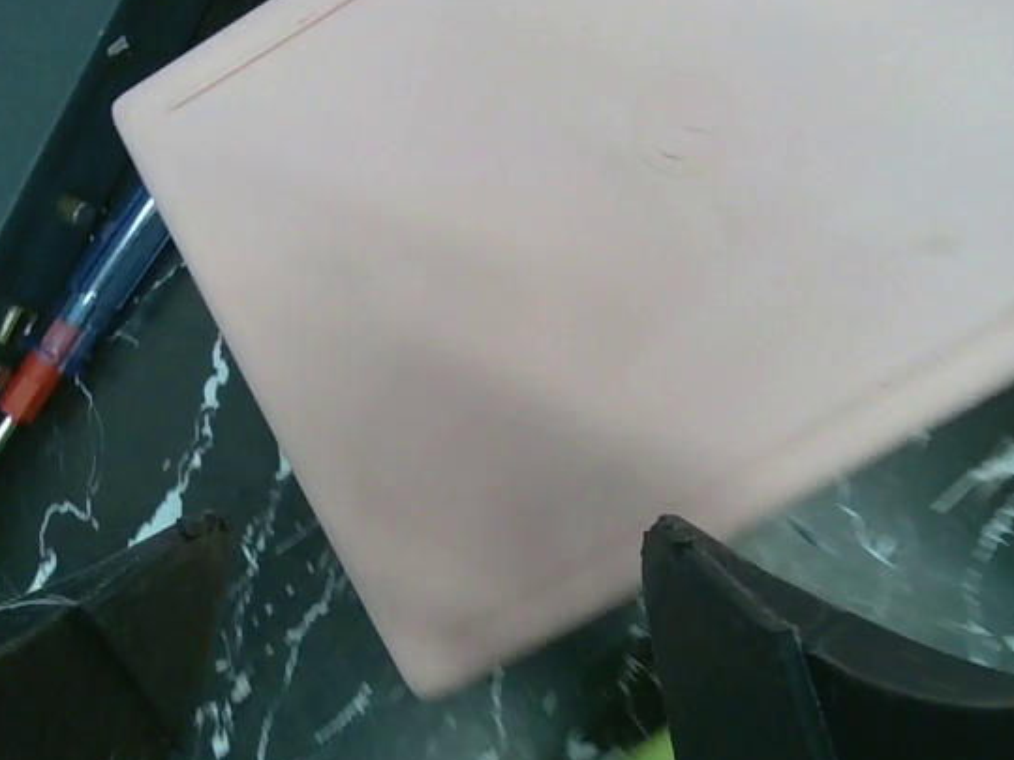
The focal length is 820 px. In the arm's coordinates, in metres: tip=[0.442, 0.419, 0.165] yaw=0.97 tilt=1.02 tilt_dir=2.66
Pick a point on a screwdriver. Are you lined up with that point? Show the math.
Screwdriver: pixel (130, 239)
Where the gripper would land if it went straight down: (480, 533)
Offset right in the picture ~ -0.142 m
Offset up in the picture ~ 0.111 m
Picture right, in the arm's axes = (cos(yaw), sin(yaw)) = (cos(0.97), sin(0.97)) = (0.565, 0.825)
Picture up, in the arm's axes = (-sin(yaw), cos(yaw)) = (-0.825, 0.565)
Move = offset right * picture right + offset up * picture up = -0.142 * (0.565, 0.825) + 0.111 * (-0.825, 0.565) = (-0.172, -0.054) m
Goal = tip + move = (0.442, 0.419) + (-0.172, -0.054) = (0.270, 0.365) m
Length of the move = sqrt((-0.172)**2 + (-0.054)**2) = 0.180 m
Lined up (within 0.02 m)? 0.180 >= 0.02, so no
